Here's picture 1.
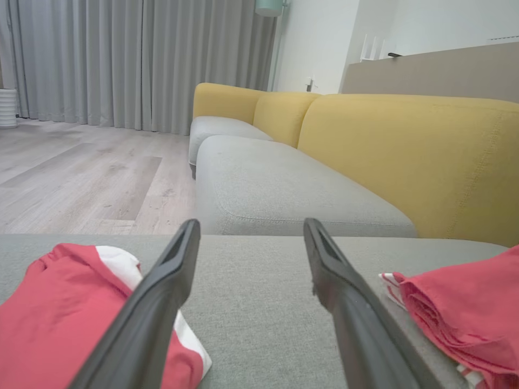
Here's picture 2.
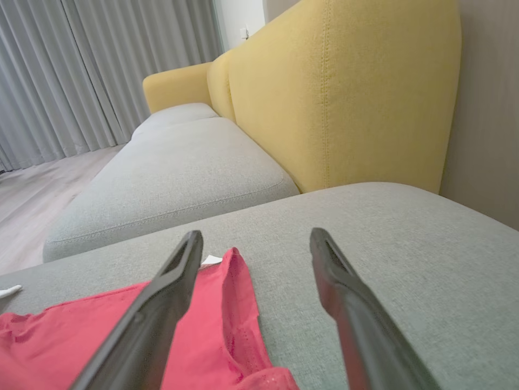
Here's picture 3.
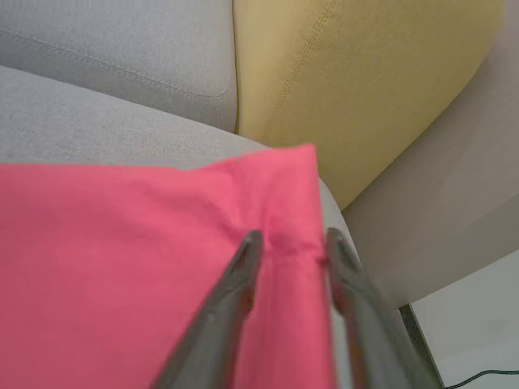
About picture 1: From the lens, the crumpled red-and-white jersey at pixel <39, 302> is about 0.17 m away.
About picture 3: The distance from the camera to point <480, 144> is 0.39 m.
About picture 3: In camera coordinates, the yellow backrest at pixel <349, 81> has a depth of 0.39 m.
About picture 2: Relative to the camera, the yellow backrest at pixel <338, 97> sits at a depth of 0.48 m.
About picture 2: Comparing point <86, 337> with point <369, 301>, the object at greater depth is point <86, 337>.
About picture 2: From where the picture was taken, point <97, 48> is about 2.94 m away.
